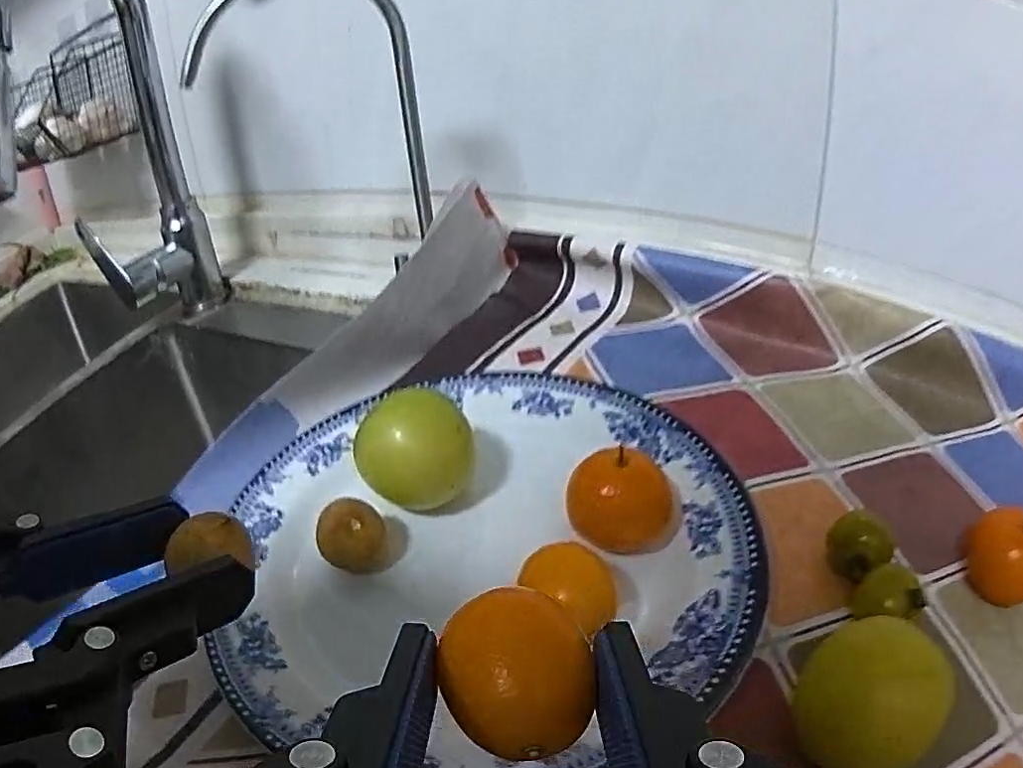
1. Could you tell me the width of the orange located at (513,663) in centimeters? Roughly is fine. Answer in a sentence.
Edge to edge, the orange located at (513,663) spans 3 cm.
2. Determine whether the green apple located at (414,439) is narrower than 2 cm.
No
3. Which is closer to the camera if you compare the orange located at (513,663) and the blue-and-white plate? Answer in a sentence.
In this photo, of the orange located at (513,663) and the blue-and-white plate, the one closer to the camera is the orange.
